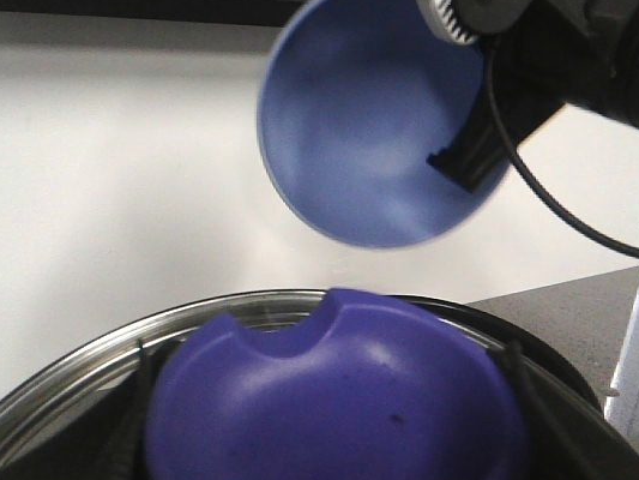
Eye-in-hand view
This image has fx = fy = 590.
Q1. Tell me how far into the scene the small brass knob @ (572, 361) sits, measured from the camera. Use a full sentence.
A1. I don't see the small brass knob anywhere in the frame.

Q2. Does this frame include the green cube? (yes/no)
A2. no

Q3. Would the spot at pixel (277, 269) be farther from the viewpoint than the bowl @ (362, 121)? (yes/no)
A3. yes

